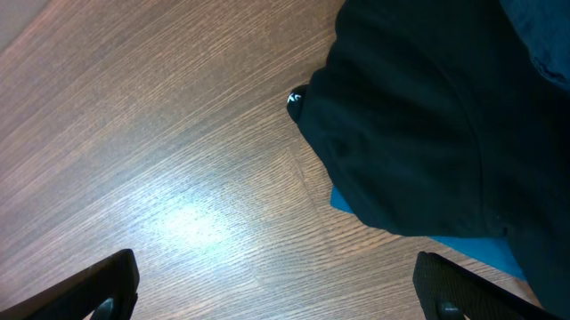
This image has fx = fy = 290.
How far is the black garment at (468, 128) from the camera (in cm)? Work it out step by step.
Actual size ~ 14.0 cm
Edges: (418, 234), (514, 32)
Apparent size = sqrt((514 - 418)**2 + (234 - 32)**2) = 224 px
Distance = focal length * actual size / apparent size = 290 * 14.0 / 224 = 18.1 cm
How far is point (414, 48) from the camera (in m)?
0.194
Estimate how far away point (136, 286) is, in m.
0.095
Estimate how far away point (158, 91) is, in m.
0.285
